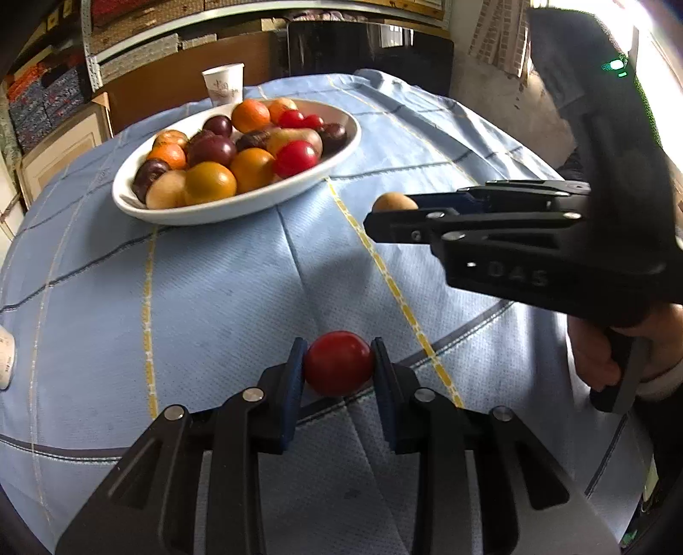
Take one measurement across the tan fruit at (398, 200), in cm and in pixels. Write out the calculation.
Real span ≈ 2.3 cm
Edges: (374, 202), (412, 200)
Span in pixels = √((412 - 374)² + (202 - 200)²) = 38 px
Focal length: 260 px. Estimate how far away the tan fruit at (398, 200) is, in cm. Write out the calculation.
Distance = focal length × real span / span in pixels = 260 × 2.3 / 38 = 15.7 cm
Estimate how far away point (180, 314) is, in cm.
14.0
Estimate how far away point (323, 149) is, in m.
0.21
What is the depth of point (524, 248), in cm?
6.6
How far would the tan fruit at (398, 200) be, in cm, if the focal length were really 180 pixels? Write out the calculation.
Distance = focal length × real span / span in pixels = 180 × 2.3 / 38 = 10.9 cm
